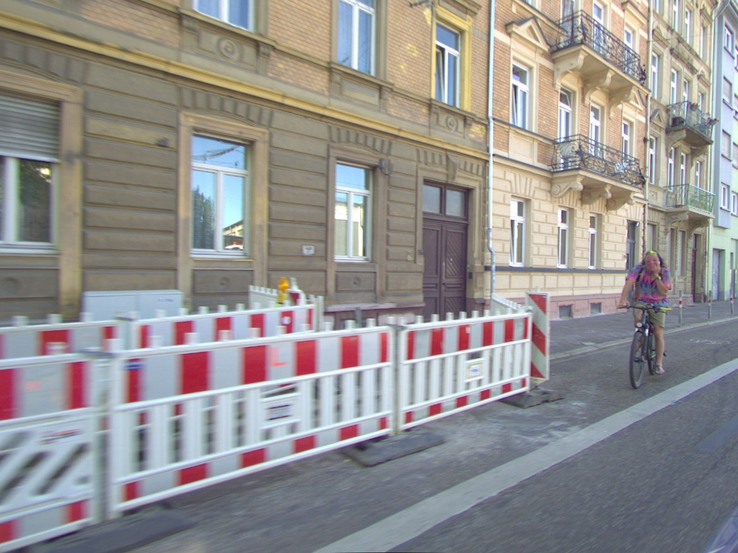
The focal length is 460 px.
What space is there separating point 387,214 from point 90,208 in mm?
5140

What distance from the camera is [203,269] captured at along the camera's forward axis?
7115mm

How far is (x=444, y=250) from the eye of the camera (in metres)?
10.7

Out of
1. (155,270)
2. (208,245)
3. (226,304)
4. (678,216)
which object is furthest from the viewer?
(678,216)

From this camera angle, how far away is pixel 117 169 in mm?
6364

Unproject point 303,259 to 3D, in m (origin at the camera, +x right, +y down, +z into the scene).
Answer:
(-1.15, -0.29, 8.11)

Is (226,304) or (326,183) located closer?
(226,304)

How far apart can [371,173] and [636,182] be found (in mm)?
10131

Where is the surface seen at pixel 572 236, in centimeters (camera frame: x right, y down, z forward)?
(646, -122, 1422)

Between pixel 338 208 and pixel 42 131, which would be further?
pixel 338 208

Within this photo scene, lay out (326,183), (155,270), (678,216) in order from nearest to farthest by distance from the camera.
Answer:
(155,270) → (326,183) → (678,216)

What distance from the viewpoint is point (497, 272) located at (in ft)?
38.1

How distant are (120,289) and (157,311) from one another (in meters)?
0.52

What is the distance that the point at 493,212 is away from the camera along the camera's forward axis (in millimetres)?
11470

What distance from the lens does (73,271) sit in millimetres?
6130

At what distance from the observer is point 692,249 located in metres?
20.9

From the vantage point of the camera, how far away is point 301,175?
318 inches

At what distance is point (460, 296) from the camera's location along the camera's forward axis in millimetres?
11209

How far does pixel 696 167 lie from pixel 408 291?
19396 mm

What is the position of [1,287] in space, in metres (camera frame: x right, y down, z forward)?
(-4.40, 0.12, 5.69)

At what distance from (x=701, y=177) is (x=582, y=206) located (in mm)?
12953

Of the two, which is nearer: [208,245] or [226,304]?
[226,304]

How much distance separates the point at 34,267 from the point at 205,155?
9.96 ft
